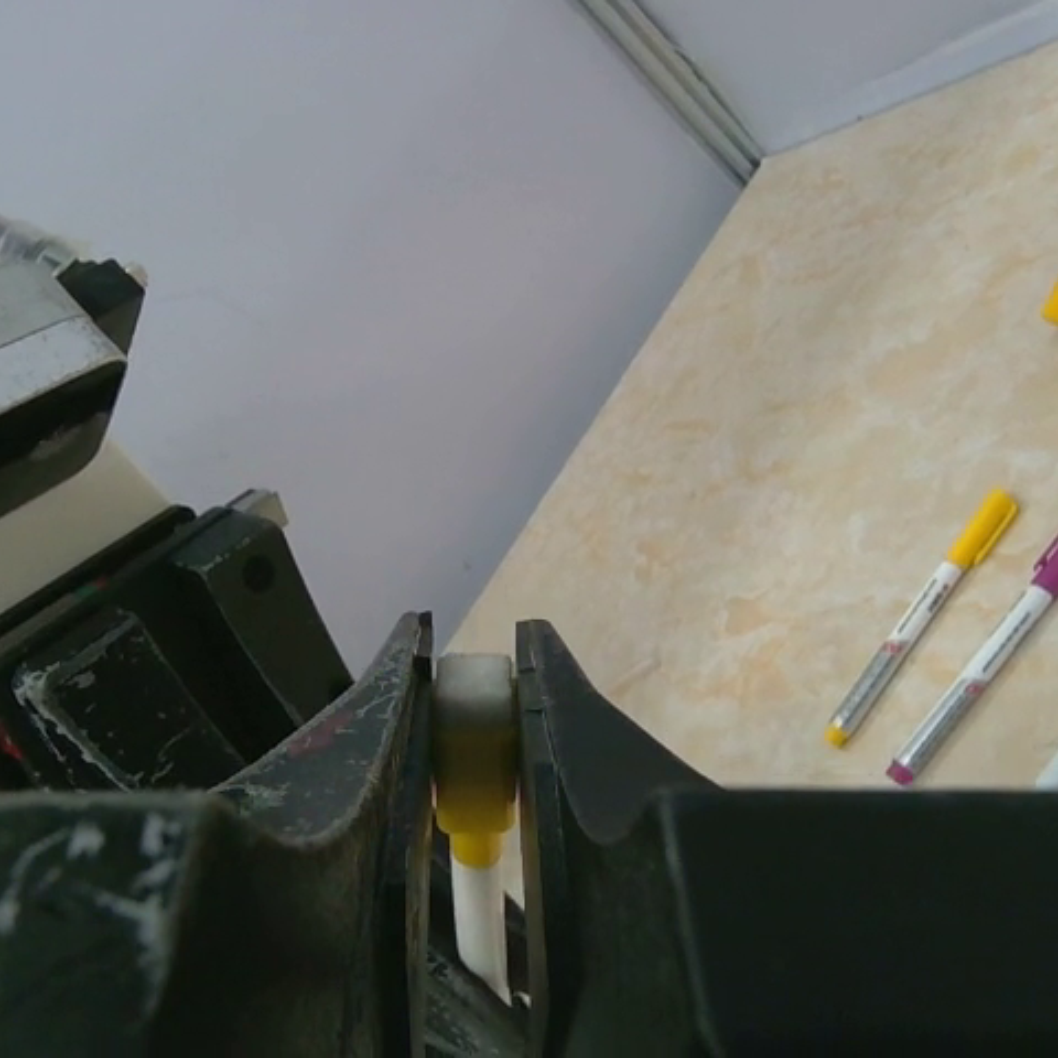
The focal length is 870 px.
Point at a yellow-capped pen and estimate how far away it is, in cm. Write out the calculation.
Location: (988, 523)
Edges: (829, 741), (1009, 496)
Size in pixels = sqrt((1009 - 829)^2 + (741 - 496)^2) = 304 px
True size: about 13.9 cm
Distance from the camera = focal length * true size / size in pixels = 870 * 13.9 / 304 = 39.8 cm
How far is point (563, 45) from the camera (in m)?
0.823
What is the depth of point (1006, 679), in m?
0.352
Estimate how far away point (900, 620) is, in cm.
39.6
